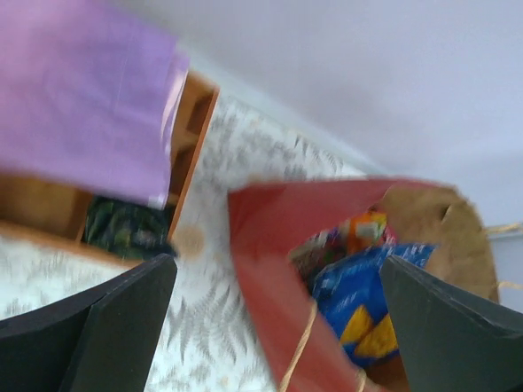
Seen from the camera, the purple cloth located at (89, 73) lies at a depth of 34 cm.
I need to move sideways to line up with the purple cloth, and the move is 19 cm left.
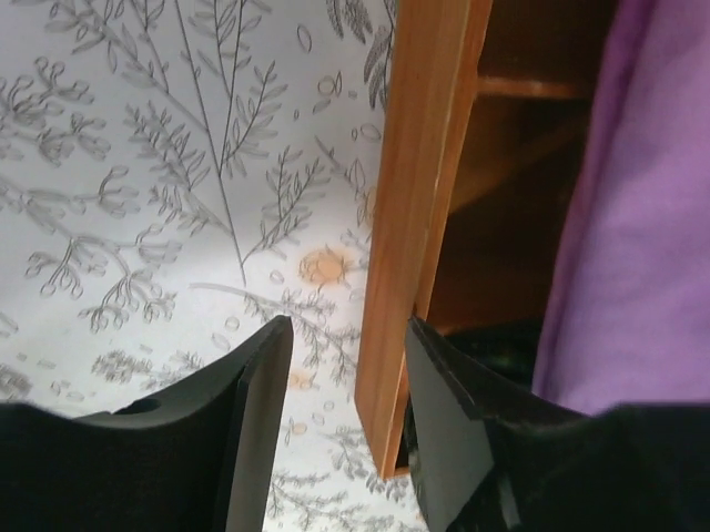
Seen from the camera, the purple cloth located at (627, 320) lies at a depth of 11 cm.
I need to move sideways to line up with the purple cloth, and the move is 7 cm right.
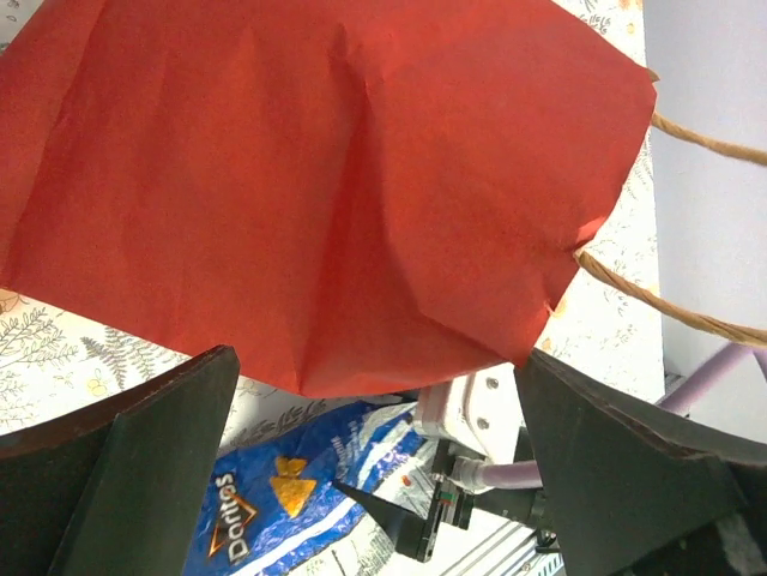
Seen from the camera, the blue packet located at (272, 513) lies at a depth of 35 cm.
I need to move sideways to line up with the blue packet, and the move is 8 cm left.
